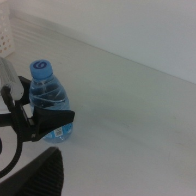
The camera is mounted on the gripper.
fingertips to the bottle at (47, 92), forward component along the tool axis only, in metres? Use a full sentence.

For the fingertips to be even with the bottle at (47, 92), the arm must advance 0.256 metres.

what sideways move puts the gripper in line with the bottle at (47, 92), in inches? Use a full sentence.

With respect to the gripper tips, the lateral displacement of the bottle at (47, 92) is 4.8 inches left.

